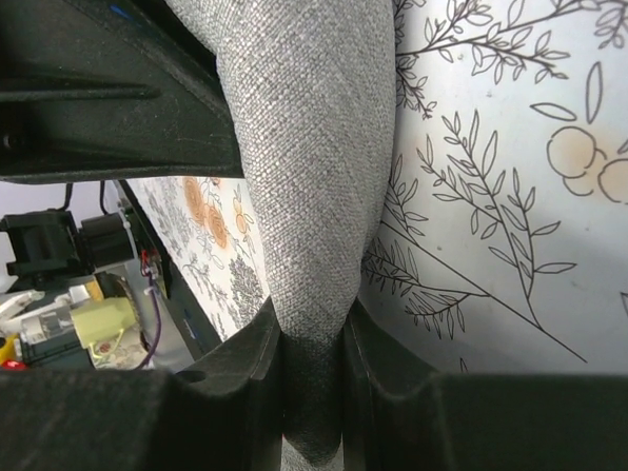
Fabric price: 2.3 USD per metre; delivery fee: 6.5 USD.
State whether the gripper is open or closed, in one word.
Closed
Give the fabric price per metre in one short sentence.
The fabric price is 2.3 USD per metre.
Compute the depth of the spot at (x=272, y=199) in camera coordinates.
9.3 centimetres
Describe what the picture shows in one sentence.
A close-up of black gripper jaws pinching a bunched piece of grey fabric above a white surface with a leafy plant pattern, with blurry clutter off to the left.
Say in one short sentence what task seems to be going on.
The gripper seems to be picking up or handling a piece of grey cloth.
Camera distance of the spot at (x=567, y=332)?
8.6 centimetres
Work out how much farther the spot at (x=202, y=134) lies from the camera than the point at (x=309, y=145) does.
2.1 centimetres
